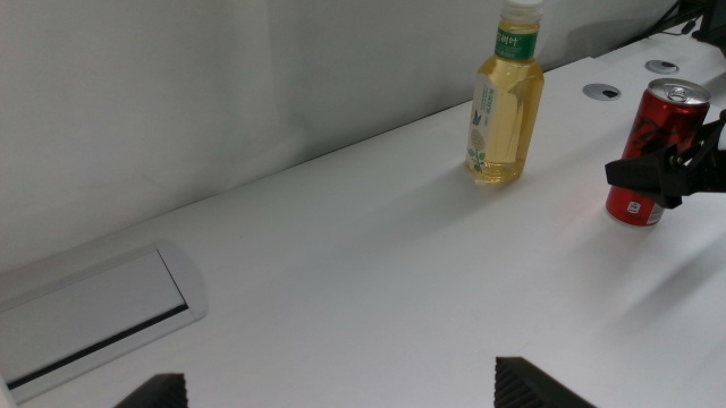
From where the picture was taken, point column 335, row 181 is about 54.9 centimetres away.
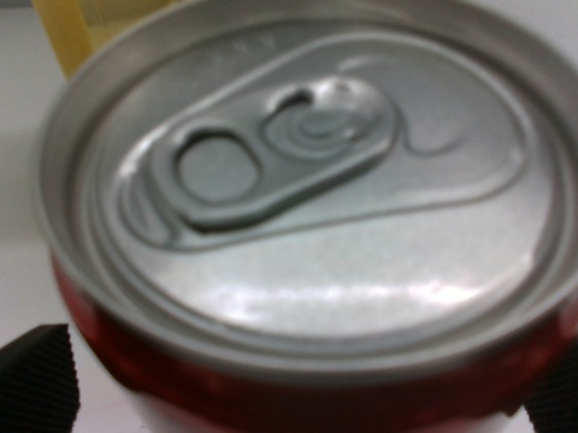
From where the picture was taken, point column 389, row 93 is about 27.6 centimetres away.
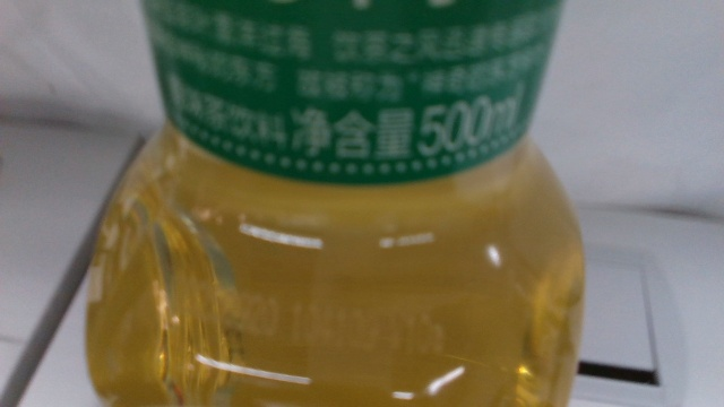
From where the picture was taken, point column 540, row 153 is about 38.2 centimetres away.
